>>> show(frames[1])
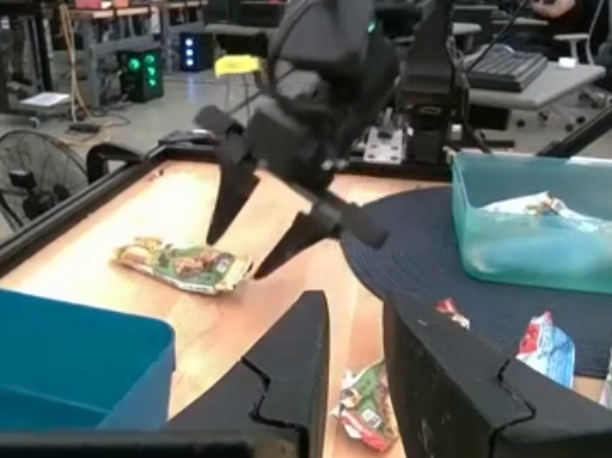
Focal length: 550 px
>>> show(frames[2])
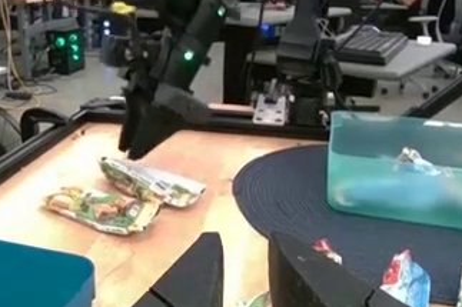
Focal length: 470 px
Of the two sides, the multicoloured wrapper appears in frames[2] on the left.
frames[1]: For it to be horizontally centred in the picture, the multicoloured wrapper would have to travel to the right.
